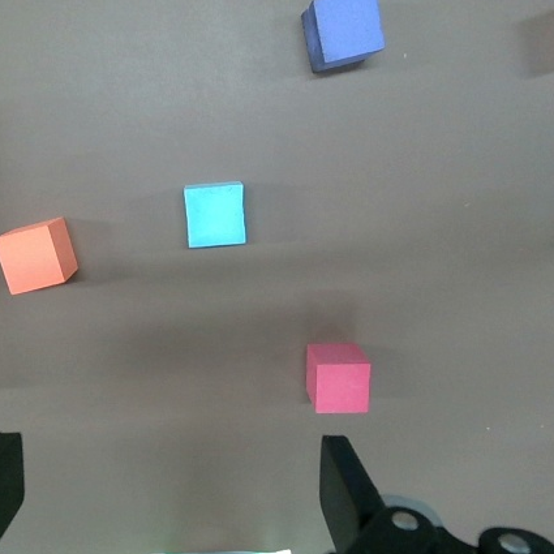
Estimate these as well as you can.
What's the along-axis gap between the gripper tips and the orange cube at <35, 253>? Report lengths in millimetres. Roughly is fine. 357 mm
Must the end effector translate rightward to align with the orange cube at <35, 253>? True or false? false
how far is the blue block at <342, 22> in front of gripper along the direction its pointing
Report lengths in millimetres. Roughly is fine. 331 mm
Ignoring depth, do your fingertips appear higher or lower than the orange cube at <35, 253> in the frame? lower
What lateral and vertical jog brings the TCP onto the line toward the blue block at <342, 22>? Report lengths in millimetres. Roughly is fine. right by 137 mm, up by 253 mm
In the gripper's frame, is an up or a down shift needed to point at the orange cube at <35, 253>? up
